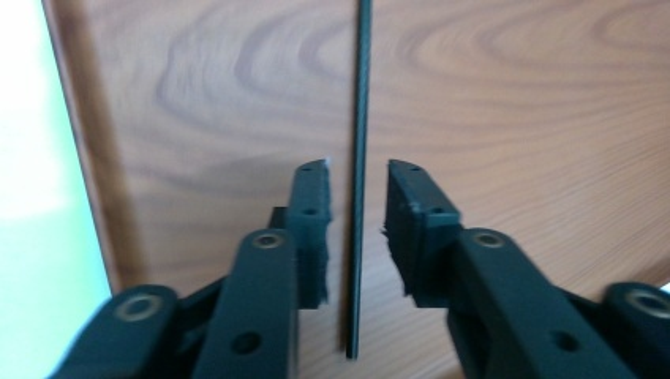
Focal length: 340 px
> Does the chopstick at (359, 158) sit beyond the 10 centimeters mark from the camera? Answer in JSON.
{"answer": true}
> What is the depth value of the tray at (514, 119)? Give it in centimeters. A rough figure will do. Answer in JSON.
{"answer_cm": 17}
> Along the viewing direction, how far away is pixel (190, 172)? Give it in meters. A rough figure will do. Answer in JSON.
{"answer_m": 0.12}
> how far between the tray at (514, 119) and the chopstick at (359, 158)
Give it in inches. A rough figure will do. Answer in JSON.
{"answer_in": 4}
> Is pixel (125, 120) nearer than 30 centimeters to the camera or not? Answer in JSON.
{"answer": true}
